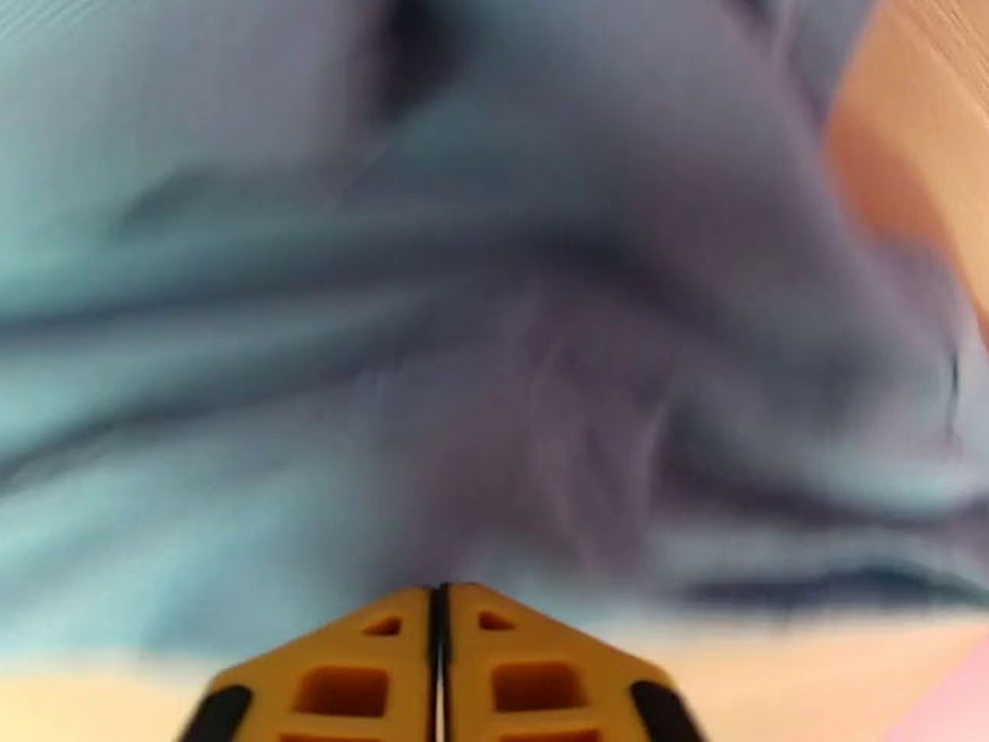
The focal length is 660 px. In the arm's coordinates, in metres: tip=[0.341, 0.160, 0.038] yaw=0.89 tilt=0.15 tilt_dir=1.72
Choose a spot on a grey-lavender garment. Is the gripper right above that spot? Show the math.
Grey-lavender garment: at (318, 212)
Going straight down, the gripper lands at: (441, 580)
Error right in the picture ≈ -0.015 m
Error up in the picture ≈ 0.058 m
Picture right, in the arm's axes = (cos(yaw), sin(yaw)) = (cos(0.89), sin(0.89)) = (0.629, 0.777)
Picture up, in the arm's axes = (-sin(yaw), cos(yaw)) = (-0.777, 0.629)
Move = error right × picture right + error up × picture up = -0.015 × (0.629, 0.777) + 0.058 × (-0.777, 0.629) = (-0.055, 0.025) m
Target = tip + move = (0.341, 0.160) + (-0.055, 0.025) = (0.286, 0.185) m
Distance to move = √((-0.055)² + 0.025²) = 0.060 m
Lined up (within 0.02 m)? 0.060 ≥ 0.02, so no
